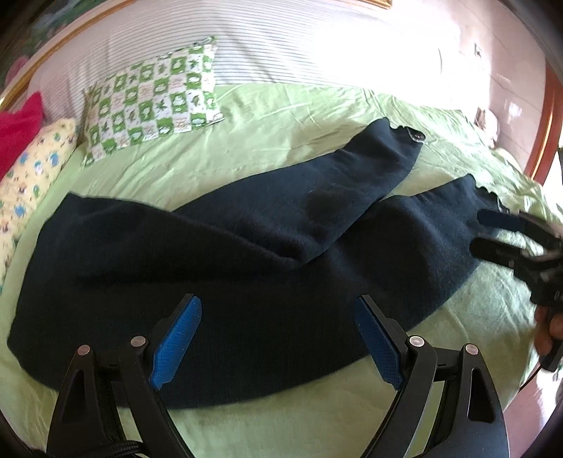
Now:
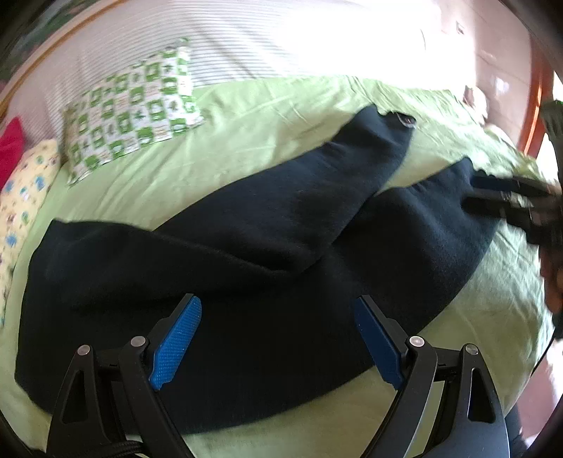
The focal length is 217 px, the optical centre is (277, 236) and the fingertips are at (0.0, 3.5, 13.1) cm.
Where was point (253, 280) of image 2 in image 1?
[262, 264]
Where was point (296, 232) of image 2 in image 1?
[305, 226]
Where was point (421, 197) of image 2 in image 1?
[422, 206]
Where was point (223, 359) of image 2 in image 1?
[226, 337]
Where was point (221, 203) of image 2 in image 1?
[236, 193]
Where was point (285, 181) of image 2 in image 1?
[298, 180]
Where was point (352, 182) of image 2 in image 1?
[361, 187]
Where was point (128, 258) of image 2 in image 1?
[144, 234]
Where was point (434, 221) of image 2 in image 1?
[433, 228]
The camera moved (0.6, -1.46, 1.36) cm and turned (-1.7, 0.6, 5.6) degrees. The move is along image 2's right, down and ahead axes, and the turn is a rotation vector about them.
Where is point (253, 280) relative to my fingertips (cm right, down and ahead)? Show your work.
Match in image 1: (262, 264)
Lens distortion: small
Corrected for the turn = (262, 264) rotated by (1.7, -0.6, -5.6) degrees = (262, 259)
Disparity in y = 259 - 280 = -21 px
Pixels from centre = 259 - 236 = 23 px
Depth = (focal length × move down - pixels from centre × move ahead) / disparity = (217 × (-1.46) - 23 × 1.36) / (-21) = (-316.82 - 31.28) / (-21) = -348.1 / (-21) = 16.6 cm
Right of the camera = (x - centre x) × depth / focal length = (253 - 277) × 16.6 / 217 = -1.8 cm
Down from the camera = (y - centre y) × depth / focal length = (280 - 236) × 16.6 / 217 = 3.4 cm
Offset = (right, down, depth) - fingertips = (-1.8, 3.4, 16.6) - (0.0, 3.5, 13.1) = (-1.8, -0.1, 3.5) cm
Is that point where the fingertips would close? no
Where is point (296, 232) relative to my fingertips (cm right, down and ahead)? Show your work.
Match in image 1: (305, 226)
Lens distortion: small
Corrected for the turn = (305, 226) rotated by (1.7, -0.6, -5.6) degrees = (301, 217)
Disparity in y = 217 - 232 = -15 px
Pixels from centre = 217 - 236 = -19 px
Depth = (focal length × move down - pixels from centre × move ahead) / disparity = (217 × (-1.46) - (-19) × 1.36) / (-15) = (-316.82 - (-25.84)) / (-15) = -290.98 / (-15) = 19.4 cm
Right of the camera = (x - centre x) × depth / focal length = (296 - 277) × 19.4 / 217 = 1.7 cm
Down from the camera = (y - centre y) × depth / focal length = (232 - 236) × 19.4 / 217 = -0.4 cm
Offset = (right, down, depth) - fingertips = (1.7, -0.4, 19.4) - (0.0, 3.5, 13.1) = (1.7, -3.9, 6.3) cm
Is that point where the fingertips would close? no
